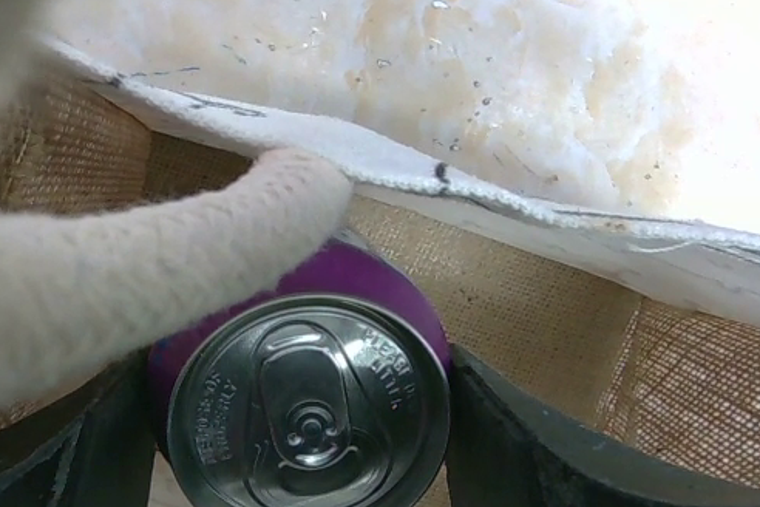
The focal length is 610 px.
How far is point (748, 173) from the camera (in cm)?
24.3
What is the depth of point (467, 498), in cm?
11.6
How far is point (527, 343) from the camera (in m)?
0.24
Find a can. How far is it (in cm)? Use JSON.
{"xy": [300, 399], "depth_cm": 11.1}
